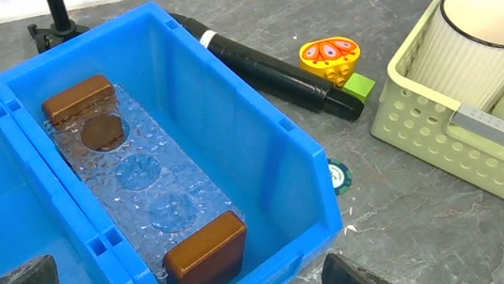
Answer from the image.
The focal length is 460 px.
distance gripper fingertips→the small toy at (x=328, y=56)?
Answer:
38.5 cm
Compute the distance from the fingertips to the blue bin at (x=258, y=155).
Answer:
22.1 cm
